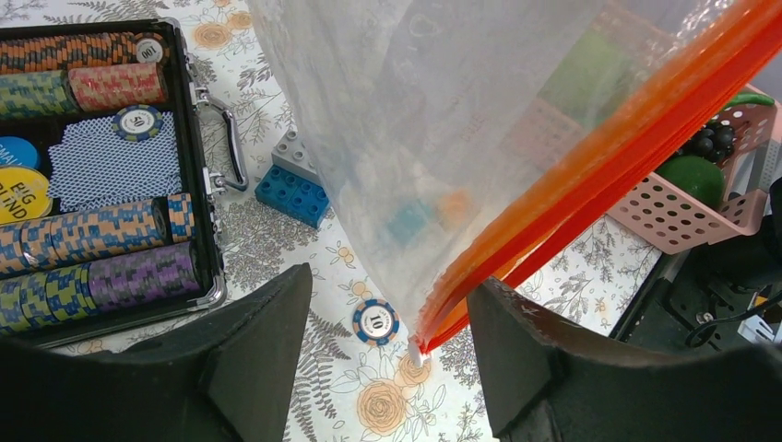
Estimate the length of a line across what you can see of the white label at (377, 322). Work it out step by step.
True size ≈ 2.8 cm
Edge pixels: (365, 310), (388, 333)
Size in pixels = √((388 − 365)² + (333 − 310)²) = 33 px
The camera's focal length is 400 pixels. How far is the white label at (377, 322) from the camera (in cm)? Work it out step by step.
Depth = focal length × true size / size in pixels = 400 × 2.8 / 33 = 33.9 cm
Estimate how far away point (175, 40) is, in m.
0.386
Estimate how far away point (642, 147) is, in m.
0.094
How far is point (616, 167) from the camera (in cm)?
9.9
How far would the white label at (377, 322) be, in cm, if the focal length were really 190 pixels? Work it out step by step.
Depth = focal length × true size / size in pixels = 190 × 2.8 / 33 = 16.1 cm
